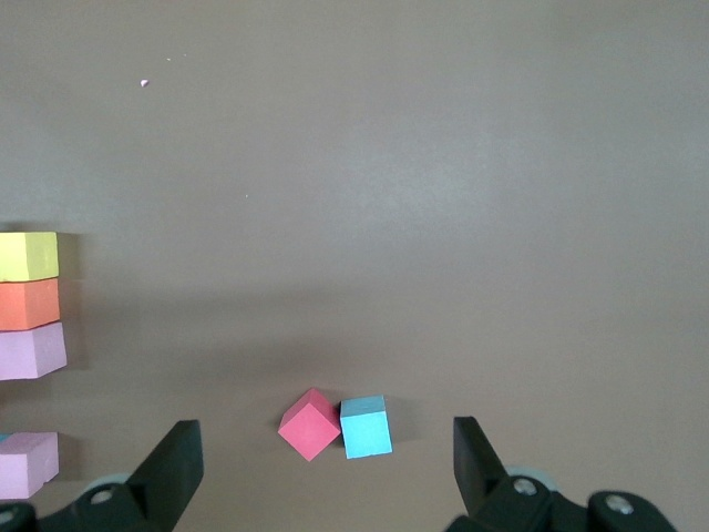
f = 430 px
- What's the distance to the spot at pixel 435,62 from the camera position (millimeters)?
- 582 millimeters.
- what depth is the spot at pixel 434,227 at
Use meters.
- 0.60 meters.
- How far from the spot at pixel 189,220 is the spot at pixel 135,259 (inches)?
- 4 inches.
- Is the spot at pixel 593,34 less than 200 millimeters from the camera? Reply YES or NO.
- NO.
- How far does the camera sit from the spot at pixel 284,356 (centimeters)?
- 61 centimeters.
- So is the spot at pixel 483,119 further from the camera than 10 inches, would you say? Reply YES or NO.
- YES.
